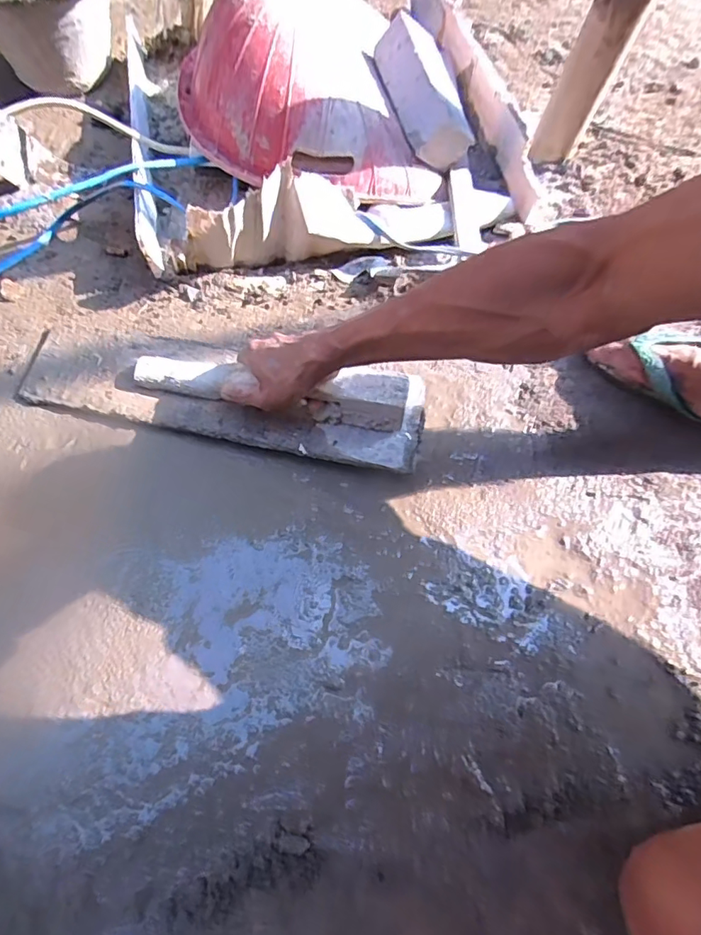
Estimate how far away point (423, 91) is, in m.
0.674
